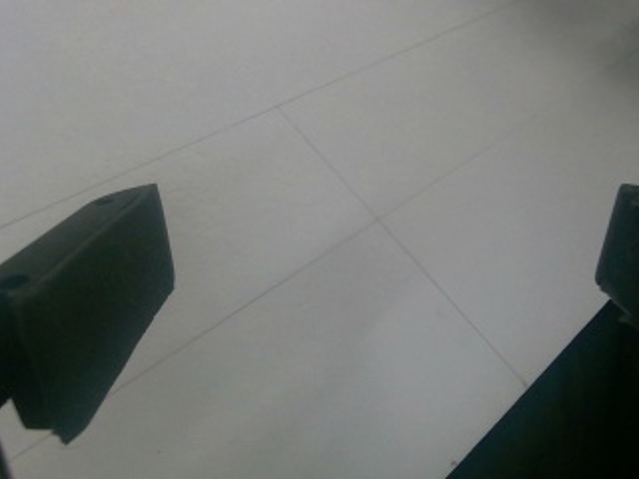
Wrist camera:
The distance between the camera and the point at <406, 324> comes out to 20.1 cm.
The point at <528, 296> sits 21.4 cm from the camera.
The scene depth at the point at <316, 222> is 22.2 cm.
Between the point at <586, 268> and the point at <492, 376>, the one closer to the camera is the point at <492, 376>.
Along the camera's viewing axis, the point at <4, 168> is 21.9 cm out.
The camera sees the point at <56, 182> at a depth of 21.9 cm.
